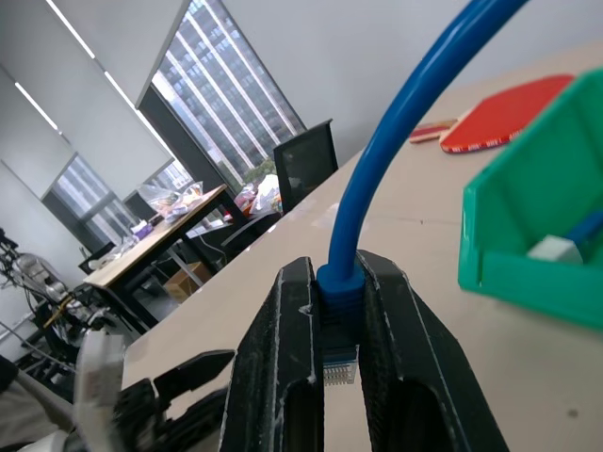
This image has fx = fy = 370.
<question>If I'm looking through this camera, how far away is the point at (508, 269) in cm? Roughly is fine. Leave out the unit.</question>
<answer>21</answer>
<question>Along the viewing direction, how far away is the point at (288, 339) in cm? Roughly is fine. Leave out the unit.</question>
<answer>6</answer>
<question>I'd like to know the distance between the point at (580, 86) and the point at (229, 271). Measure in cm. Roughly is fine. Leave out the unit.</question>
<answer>58</answer>
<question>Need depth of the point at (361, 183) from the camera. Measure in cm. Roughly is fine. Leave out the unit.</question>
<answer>7</answer>
